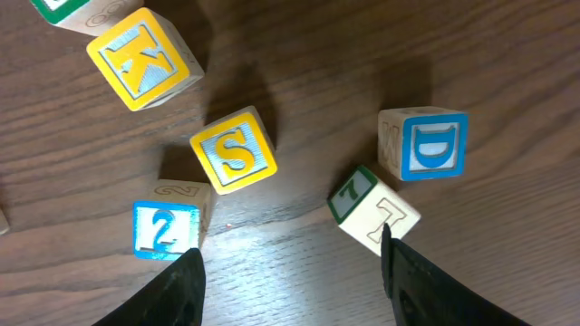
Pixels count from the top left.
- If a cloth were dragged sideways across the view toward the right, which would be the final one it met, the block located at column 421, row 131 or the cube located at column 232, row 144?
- the block
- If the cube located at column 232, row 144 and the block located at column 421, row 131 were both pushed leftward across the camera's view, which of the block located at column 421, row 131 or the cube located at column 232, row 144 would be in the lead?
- the cube
